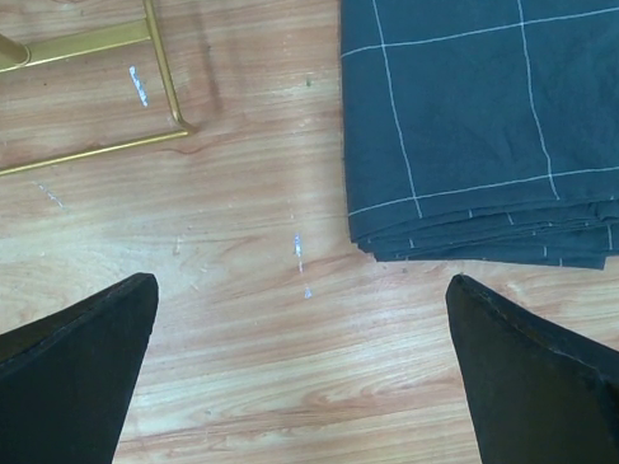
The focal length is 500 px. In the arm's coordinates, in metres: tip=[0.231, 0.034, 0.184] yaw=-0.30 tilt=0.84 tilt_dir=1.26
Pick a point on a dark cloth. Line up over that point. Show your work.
Dark cloth: pixel (507, 132)
Where the gripper would land: (305, 247)
Gap right in the picture ~ 0.122 m
Gap up in the picture ~ 0.071 m
Picture right, in the arm's axes = (cos(yaw), sin(yaw)) = (cos(-0.30), sin(-0.30)) = (0.955, -0.296)
Picture up, in the arm's axes = (-sin(yaw), cos(yaw)) = (0.296, 0.955)
Move = gap right * picture right + gap up * picture up = 0.122 * (0.955, -0.296) + 0.071 * (0.296, 0.955) = (0.138, 0.032) m
New position = tip + move = (0.231, 0.034) + (0.138, 0.032) = (0.369, 0.066) m
Length of the move = sqrt(0.138**2 + 0.032**2) = 0.142 m
Lined up before the move (within 0.02 m)? 0.142 >= 0.02, so no
